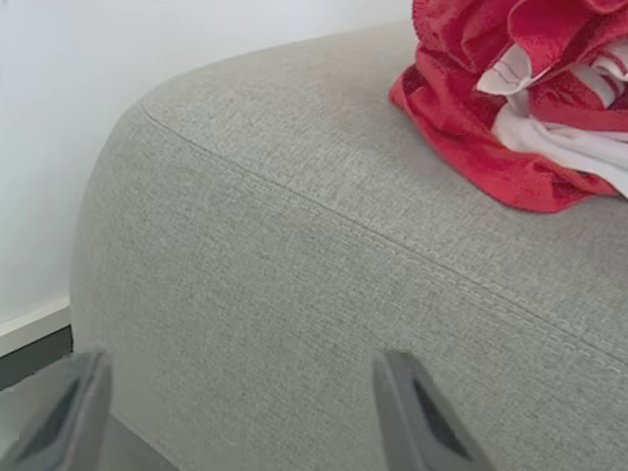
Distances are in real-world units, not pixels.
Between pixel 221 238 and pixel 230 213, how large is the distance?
0.015 metres

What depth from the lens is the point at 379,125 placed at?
1.277 feet

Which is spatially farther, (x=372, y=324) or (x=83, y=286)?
(x=83, y=286)

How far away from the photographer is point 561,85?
1.134 feet

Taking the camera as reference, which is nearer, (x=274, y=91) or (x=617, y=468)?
(x=617, y=468)

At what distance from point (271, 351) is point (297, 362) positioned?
0.017 meters

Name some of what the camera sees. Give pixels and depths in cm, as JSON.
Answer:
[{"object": "red clothing", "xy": [593, 63], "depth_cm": 33.5}]

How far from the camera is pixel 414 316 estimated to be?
1.046ft

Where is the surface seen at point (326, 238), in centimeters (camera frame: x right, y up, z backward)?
(0.6, -0.2, -34.2)

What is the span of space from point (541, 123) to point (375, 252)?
10.4 centimetres

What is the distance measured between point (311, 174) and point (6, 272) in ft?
1.051

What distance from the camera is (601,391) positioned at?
287 millimetres

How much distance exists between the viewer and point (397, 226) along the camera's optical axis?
1.105 feet

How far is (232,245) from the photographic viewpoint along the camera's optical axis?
361 millimetres

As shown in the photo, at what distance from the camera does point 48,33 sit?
19.49 inches

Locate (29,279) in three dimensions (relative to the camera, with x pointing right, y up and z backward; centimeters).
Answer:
(-25.1, -3.7, -56.3)

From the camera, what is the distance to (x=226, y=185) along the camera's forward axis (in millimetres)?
368

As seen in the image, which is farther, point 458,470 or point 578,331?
point 578,331
